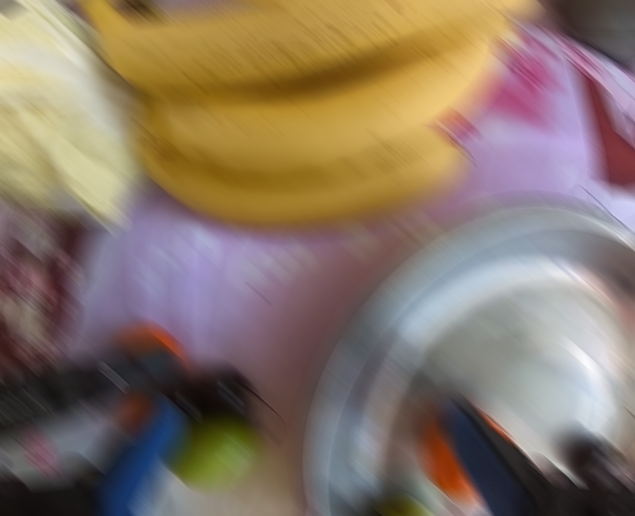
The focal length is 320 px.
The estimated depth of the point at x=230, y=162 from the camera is 13.7 cm.
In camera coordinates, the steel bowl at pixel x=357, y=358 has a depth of 13.3 cm.
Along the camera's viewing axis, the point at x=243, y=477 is 15.8 cm out.
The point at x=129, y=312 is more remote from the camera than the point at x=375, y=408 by 4.1 cm.
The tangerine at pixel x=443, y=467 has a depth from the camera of 11.4 cm.
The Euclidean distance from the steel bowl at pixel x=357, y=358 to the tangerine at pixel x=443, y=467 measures 6.7 cm.
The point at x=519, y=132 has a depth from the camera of 17.0 cm.
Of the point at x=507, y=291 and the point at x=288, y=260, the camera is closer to the point at x=507, y=291.
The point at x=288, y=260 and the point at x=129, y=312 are 12.0 cm apart.
